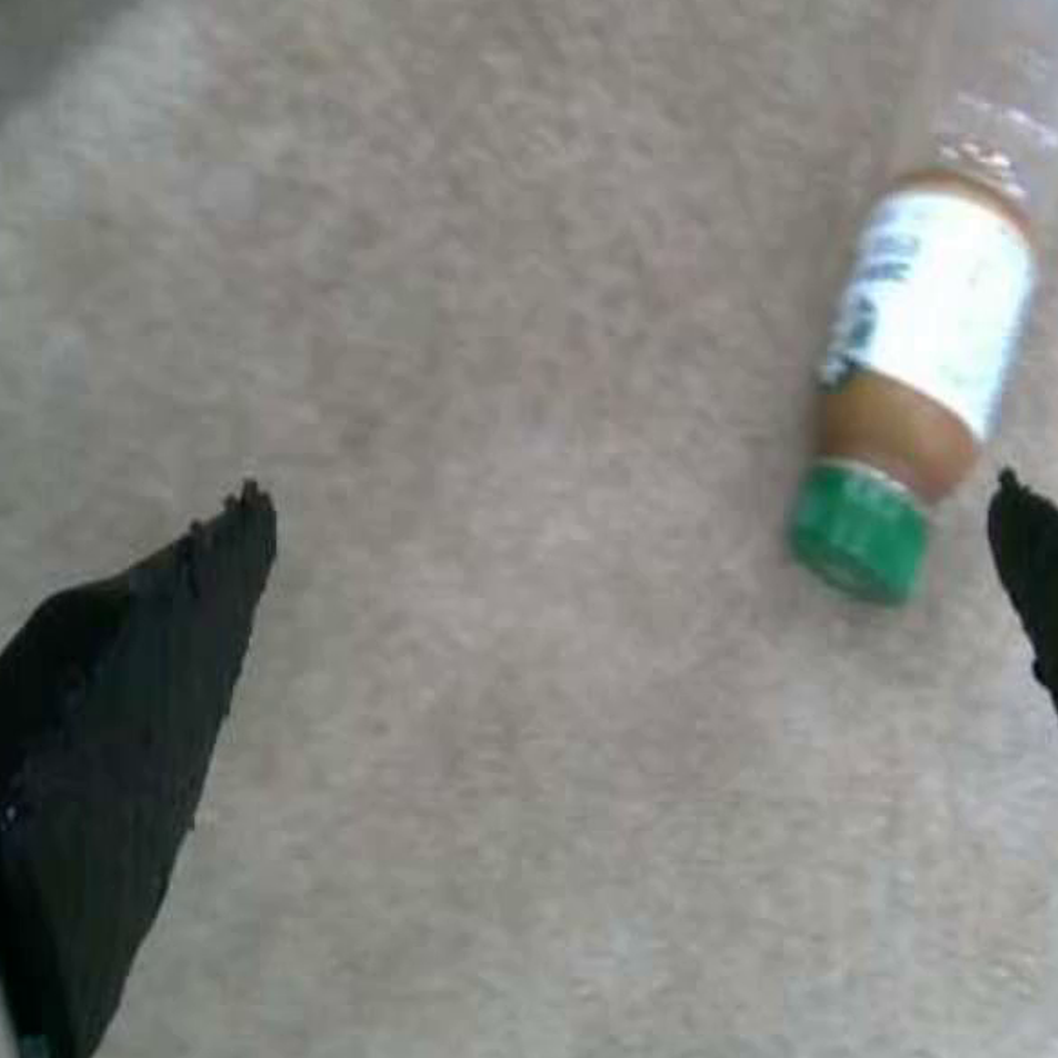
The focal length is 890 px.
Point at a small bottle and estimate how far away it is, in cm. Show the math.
Location: (931, 309)
Edge pixels: (865, 223), (1035, 275)
Span in the image = √((1035 - 865)² + (275 - 223)²) = 178 px
True span ≈ 5.1 cm
Depth = focal length × true span / span in the image = 890 × 5.1 / 178 = 25.5 cm
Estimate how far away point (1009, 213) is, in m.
0.26
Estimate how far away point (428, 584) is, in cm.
31.4
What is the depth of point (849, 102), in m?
0.33
